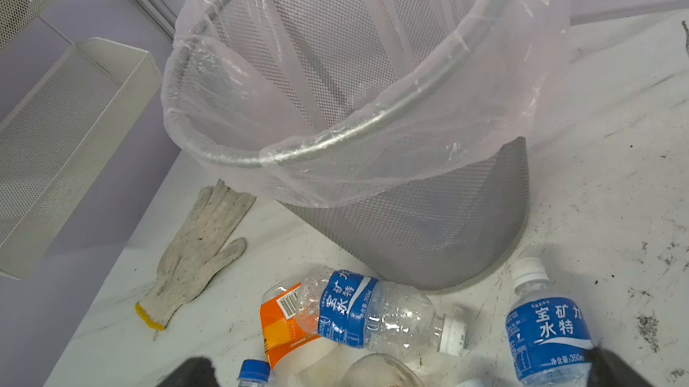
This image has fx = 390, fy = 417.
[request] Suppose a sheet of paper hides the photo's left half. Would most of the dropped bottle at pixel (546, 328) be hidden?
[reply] No
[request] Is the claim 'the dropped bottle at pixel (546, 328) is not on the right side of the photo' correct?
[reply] No
